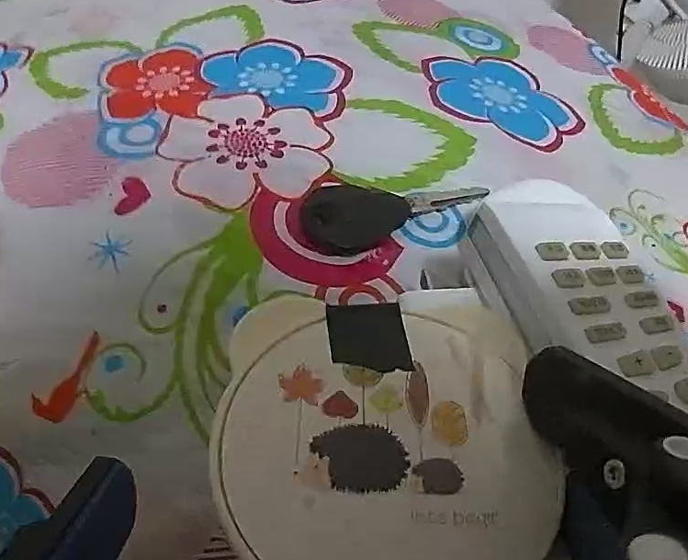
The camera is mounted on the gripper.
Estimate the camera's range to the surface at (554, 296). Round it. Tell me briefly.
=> The surface at (554, 296) appears at a camera distance of 13cm.
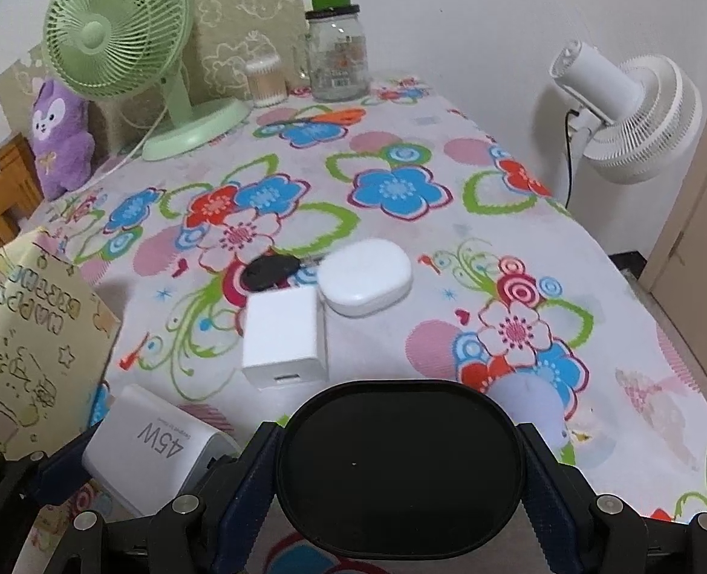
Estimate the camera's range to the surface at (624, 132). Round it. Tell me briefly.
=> The surface at (624, 132) appears at a camera distance of 47cm.
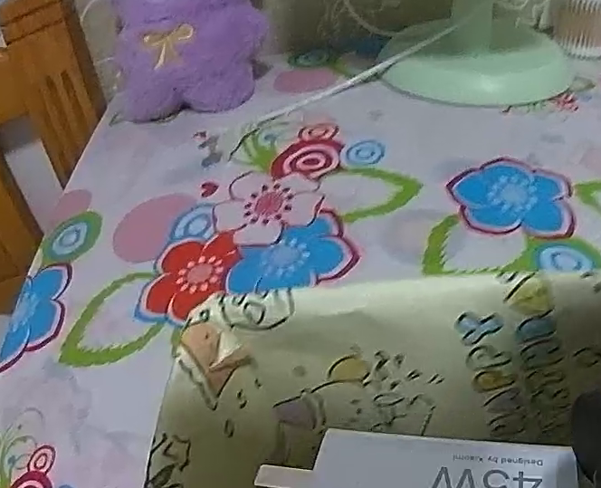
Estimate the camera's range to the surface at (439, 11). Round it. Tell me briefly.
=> The surface at (439, 11) appears at a camera distance of 53cm.
